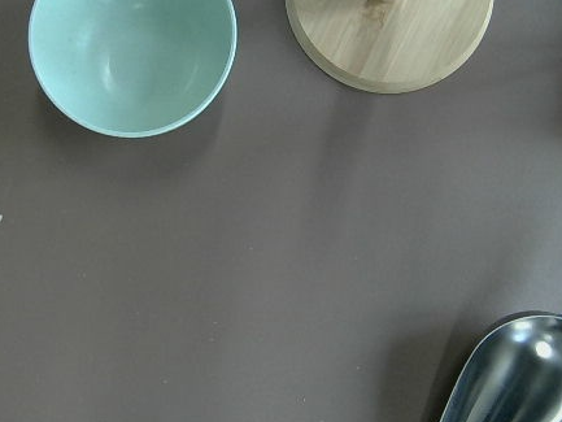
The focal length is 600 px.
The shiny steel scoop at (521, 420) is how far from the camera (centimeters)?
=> 40.9 centimetres
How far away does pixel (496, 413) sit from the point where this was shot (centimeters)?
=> 41.1 centimetres
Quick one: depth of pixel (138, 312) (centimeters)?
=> 42.3 centimetres
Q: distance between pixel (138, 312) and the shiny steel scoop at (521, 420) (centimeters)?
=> 27.0 centimetres
